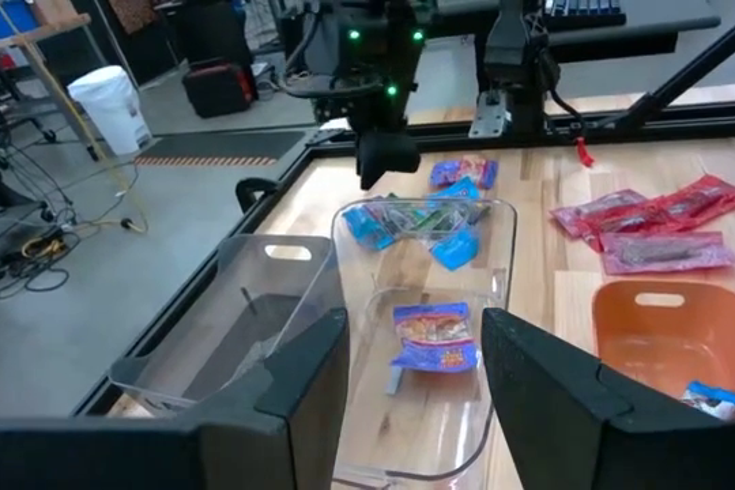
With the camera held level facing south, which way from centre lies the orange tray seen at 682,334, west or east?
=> west
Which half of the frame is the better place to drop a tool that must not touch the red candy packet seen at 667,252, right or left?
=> left
